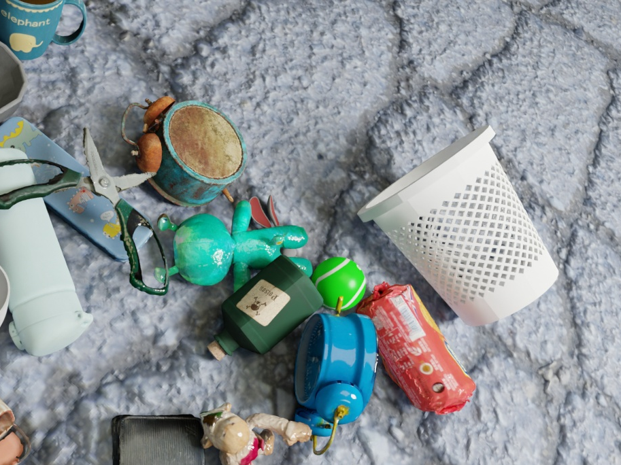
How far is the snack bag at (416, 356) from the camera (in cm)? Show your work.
Endpoints: (374, 287), (454, 412)
Real size ≈ 17.9 cm
Apparent size = √((454 - 374)² + (412 - 287)²) = 148 px
Focal length ≈ 620 px
Distance = focal length × real size / apparent size = 620 × 17.9 / 148 = 75.0 cm
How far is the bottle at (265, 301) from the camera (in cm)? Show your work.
Endpoints: (212, 355), (307, 276)
Real size ≈ 13.5 cm
Apparent size = √((307 - 212)² + (355 - 276)²) = 124 px
Distance = focal length × real size / apparent size = 620 × 13.5 / 124 = 67.5 cm
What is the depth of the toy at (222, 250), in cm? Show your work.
Endpoints: (173, 258), (307, 235)
Real size ≈ 15.6 cm
Apparent size = √((307 - 173)² + (258 - 235)²) = 136 px
Distance = focal length × real size / apparent size = 620 × 15.6 / 136 = 71.1 cm
